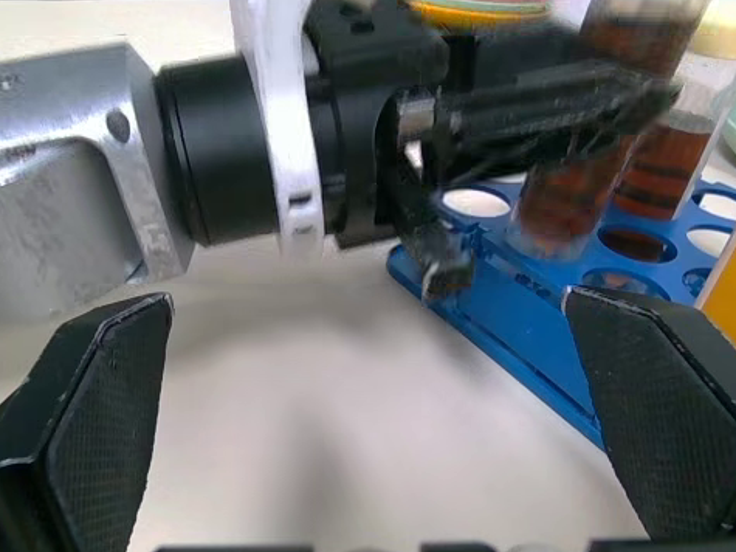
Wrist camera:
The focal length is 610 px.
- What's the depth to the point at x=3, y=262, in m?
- I'd say 0.134 meters.
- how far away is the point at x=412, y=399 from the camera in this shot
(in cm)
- Looks like 21.0 centimeters.
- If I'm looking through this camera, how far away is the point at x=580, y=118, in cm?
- 16.5 centimeters from the camera.
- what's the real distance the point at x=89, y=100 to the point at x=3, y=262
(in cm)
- Around 4.2 centimeters.
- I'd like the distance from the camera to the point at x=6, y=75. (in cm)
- I'd say 13.5 centimeters.
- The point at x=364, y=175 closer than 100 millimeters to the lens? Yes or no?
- No
